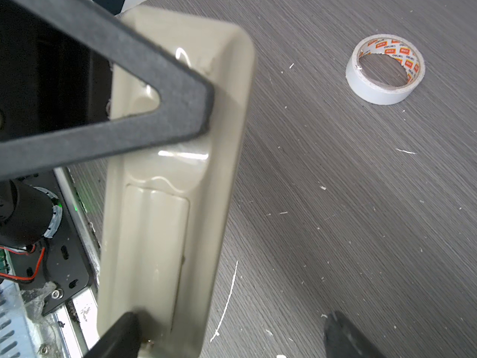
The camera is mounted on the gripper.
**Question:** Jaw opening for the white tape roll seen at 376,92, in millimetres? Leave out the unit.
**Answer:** 92

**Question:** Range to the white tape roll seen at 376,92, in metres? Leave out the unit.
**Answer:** 0.327

